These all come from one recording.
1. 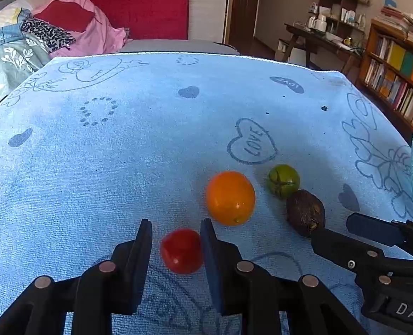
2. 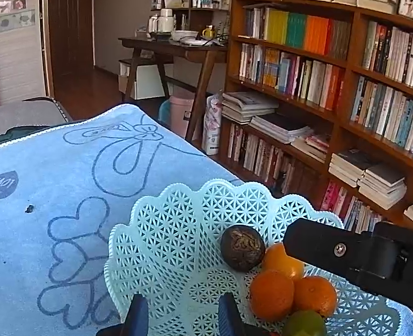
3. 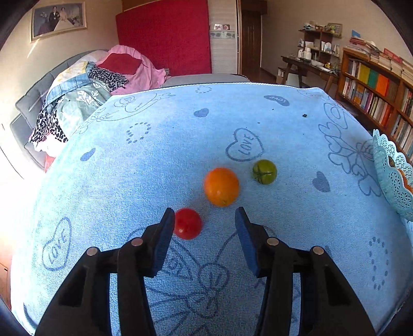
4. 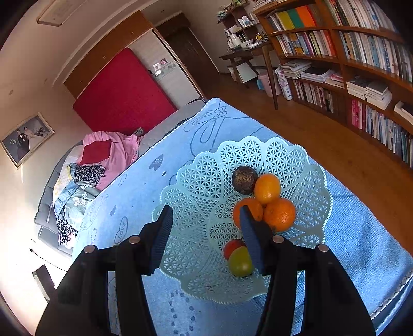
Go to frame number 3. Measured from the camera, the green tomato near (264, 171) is 17 centimetres away.
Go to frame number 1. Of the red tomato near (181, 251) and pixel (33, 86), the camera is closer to the red tomato near (181, 251).
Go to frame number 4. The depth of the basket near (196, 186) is 25 centimetres.
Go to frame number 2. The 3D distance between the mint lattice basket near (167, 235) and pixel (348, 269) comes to 17 centimetres.
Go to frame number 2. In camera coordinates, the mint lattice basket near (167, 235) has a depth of 25 centimetres.
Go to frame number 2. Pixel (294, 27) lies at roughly 143 centimetres from the camera.
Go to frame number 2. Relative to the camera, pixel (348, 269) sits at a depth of 10 centimetres.
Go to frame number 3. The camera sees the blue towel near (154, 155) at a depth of 22 centimetres.
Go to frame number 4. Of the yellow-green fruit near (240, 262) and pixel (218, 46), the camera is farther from pixel (218, 46).
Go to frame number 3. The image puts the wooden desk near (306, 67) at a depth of 133 centimetres.
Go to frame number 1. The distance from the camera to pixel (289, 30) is 208 centimetres.
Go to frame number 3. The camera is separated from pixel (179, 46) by 217 centimetres.
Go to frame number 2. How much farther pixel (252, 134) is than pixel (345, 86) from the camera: 62 centimetres.
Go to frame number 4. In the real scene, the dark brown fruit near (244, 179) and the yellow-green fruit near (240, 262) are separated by 11 centimetres, point to point.
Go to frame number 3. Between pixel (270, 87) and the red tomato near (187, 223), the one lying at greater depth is pixel (270, 87).
